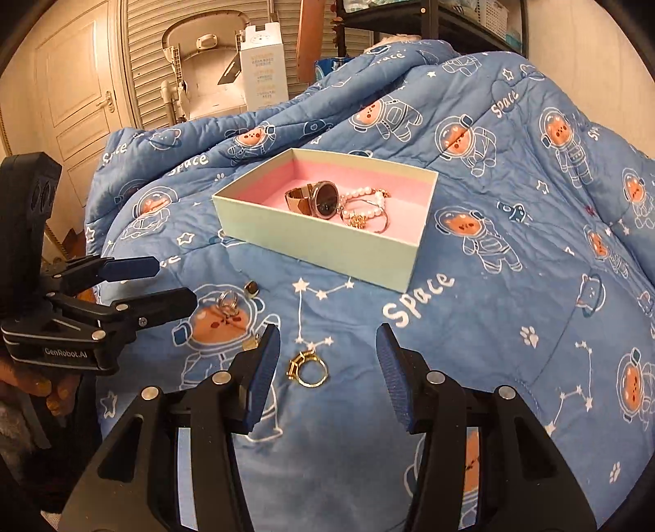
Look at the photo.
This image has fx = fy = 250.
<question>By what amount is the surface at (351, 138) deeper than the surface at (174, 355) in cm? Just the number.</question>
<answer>22.0</answer>
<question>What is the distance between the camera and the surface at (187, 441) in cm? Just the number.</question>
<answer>10.5</answer>
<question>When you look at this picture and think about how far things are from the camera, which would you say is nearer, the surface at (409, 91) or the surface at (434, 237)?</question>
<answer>surface at (434, 237)</answer>
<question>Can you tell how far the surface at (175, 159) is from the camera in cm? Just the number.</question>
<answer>33.9</answer>
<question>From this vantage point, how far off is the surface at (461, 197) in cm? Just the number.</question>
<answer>30.7</answer>
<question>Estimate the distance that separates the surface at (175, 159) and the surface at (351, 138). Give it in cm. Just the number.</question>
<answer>29.7</answer>
